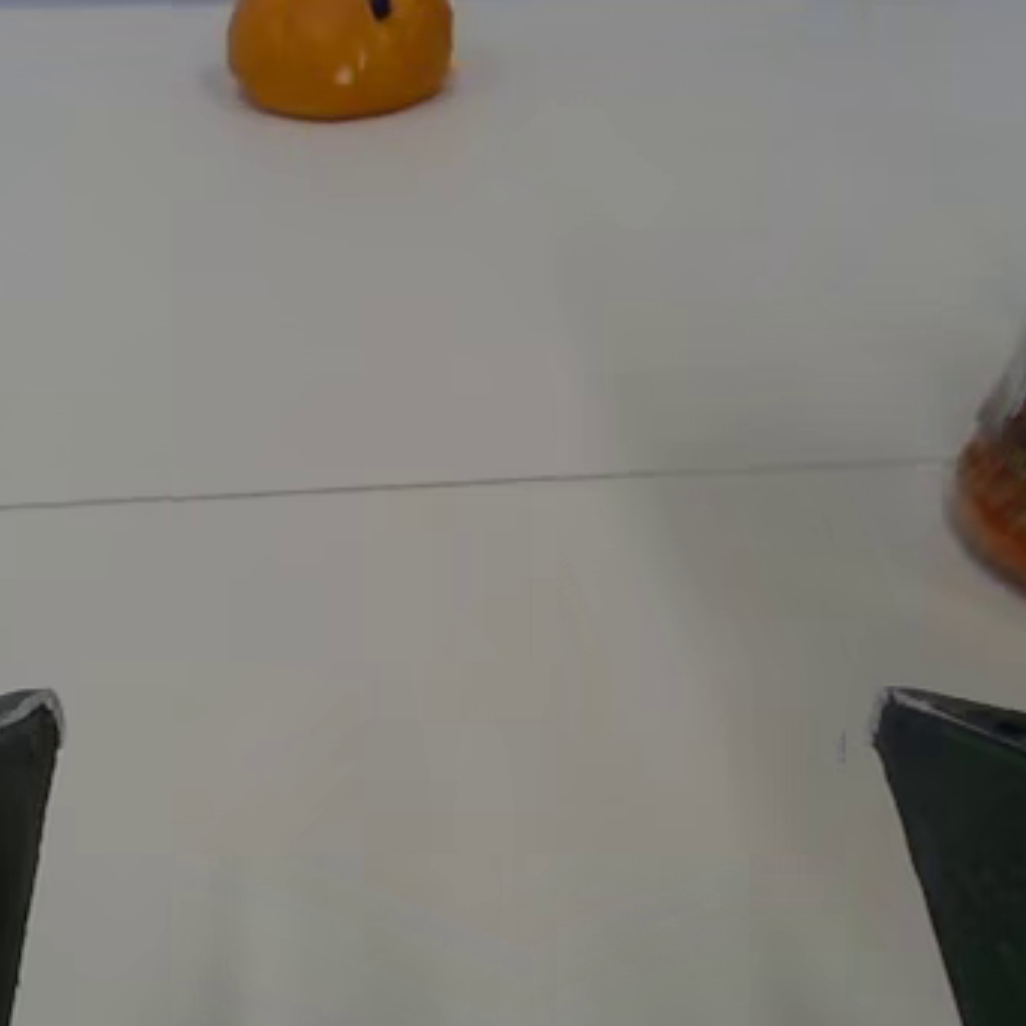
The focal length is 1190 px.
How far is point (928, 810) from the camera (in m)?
0.10
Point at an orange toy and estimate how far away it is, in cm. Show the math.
Pixel: (335, 34)
Edge pixels: (231, 43), (453, 23)
Size in the image = sqrt((453 - 231)**2 + (43 - 23)**2) = 223 px
True size ~ 8.4 cm
Depth = focal length * true size / size in the image = 1190 * 8.4 / 223 = 44.8 cm
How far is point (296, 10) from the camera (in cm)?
42.3
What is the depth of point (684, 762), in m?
0.21
